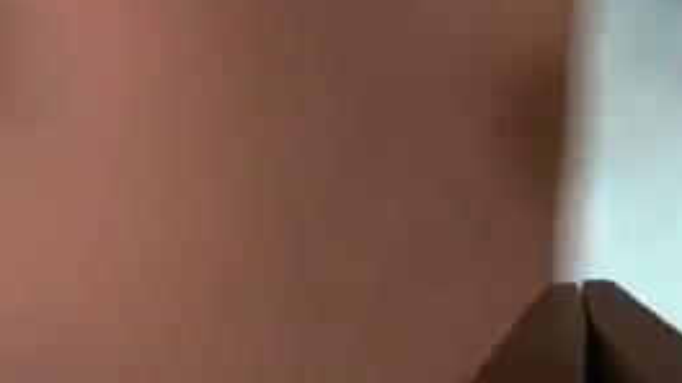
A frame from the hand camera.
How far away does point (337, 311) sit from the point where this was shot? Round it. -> ~21 centimeters
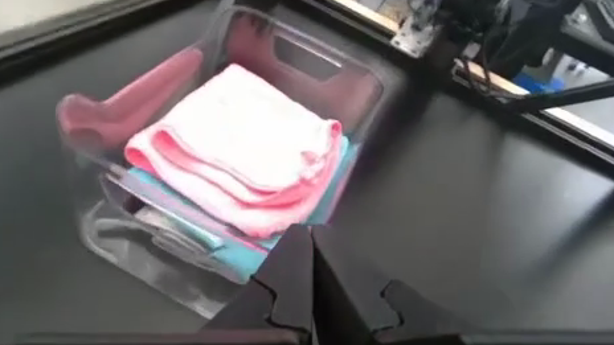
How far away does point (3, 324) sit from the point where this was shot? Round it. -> ~24 centimeters
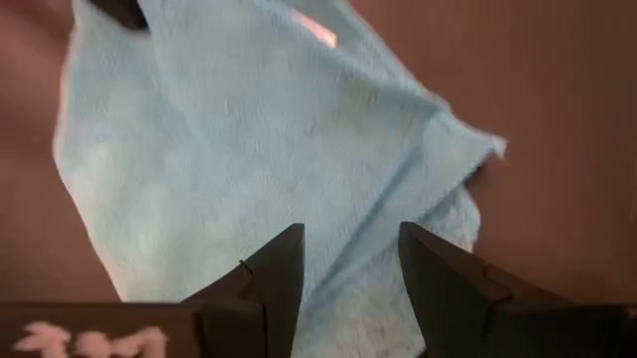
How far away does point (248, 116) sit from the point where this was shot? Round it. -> ~14 centimeters
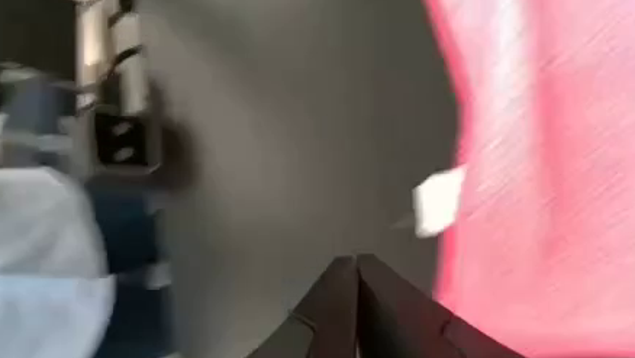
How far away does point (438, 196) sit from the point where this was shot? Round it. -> ~18 centimeters
